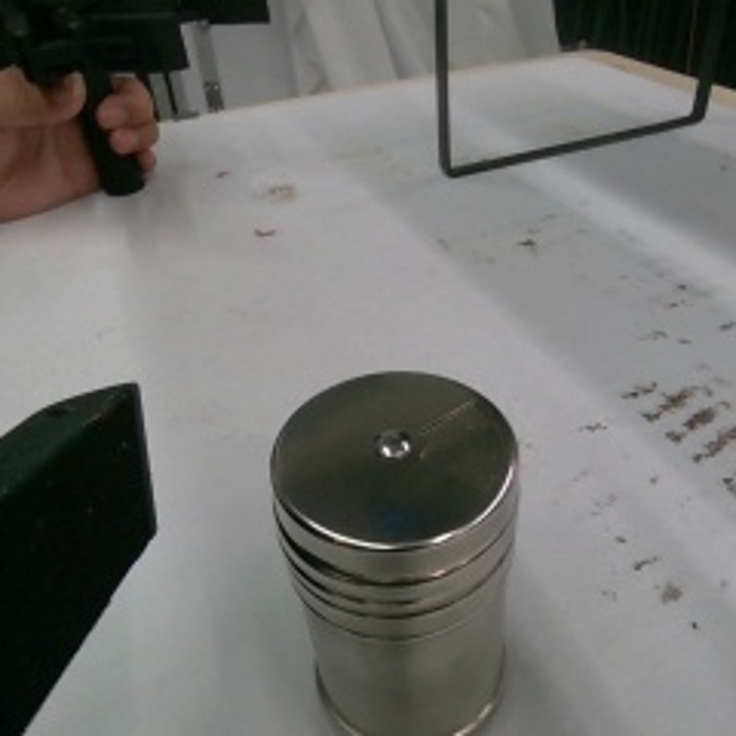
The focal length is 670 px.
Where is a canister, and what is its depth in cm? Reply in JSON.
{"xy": [394, 550], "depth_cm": 9.4}
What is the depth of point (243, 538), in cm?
19.5
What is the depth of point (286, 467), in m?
0.108
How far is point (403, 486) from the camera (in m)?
0.103
